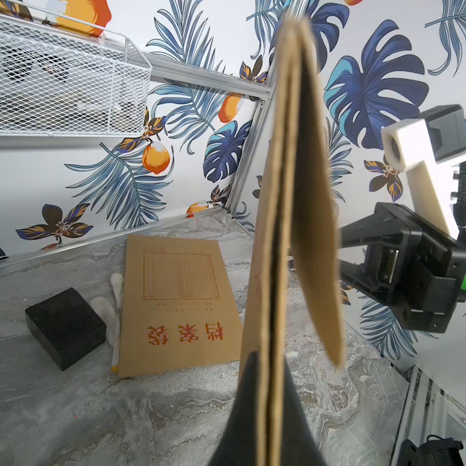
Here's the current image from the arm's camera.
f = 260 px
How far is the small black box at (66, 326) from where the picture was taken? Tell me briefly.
About 412 millimeters from the camera.
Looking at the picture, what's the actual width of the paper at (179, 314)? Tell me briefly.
235 millimeters, roughly.
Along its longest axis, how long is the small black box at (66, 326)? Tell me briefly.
Somewhere around 107 millimeters.
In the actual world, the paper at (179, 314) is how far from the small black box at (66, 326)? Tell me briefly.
Straight line: 188 millimeters.
